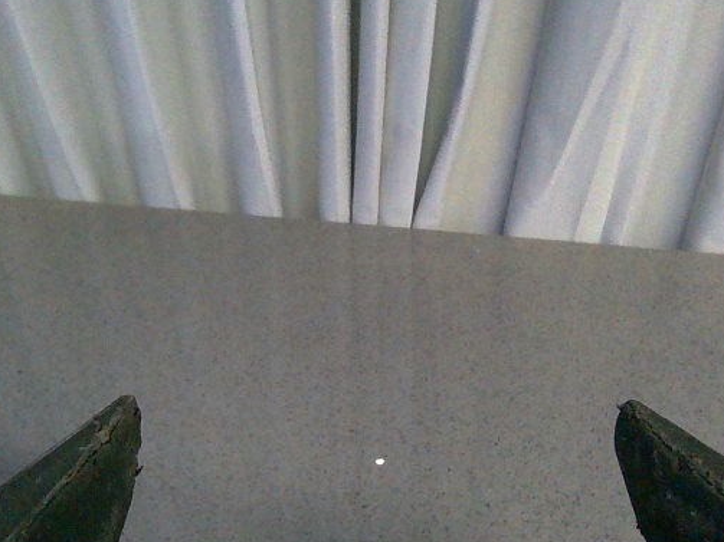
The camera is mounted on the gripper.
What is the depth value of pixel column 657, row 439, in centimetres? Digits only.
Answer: 8.9
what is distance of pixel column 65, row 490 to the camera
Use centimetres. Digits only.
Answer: 7.2
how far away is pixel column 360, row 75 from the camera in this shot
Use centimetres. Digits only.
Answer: 58.6
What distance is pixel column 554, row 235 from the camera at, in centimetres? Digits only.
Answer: 63.7
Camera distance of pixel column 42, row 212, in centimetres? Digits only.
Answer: 73.2
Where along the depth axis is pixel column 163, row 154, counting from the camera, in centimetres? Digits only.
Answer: 70.0
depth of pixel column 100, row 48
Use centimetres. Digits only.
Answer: 65.9
